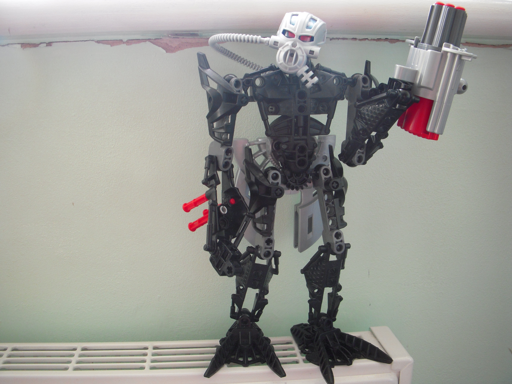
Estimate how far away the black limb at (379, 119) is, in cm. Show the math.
Edge pixels: (394, 78), (341, 160)
Physical size: about 5.8 cm
Size in the image = sqrt((394 - 341)^2 + (160 - 78)^2) = 98 px
Focal length: about 560 px
Distance = focal length * physical size / size in the image = 560 * 5.8 / 98 = 33.1 cm
